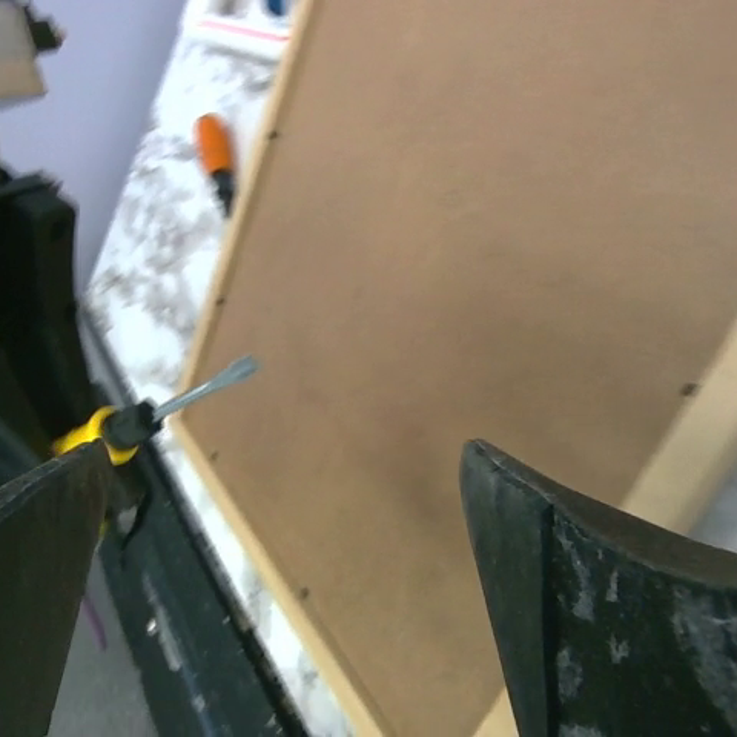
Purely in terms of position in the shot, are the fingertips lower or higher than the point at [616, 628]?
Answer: higher
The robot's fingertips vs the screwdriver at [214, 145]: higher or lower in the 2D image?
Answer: lower
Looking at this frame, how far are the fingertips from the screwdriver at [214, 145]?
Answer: 40.5 centimetres
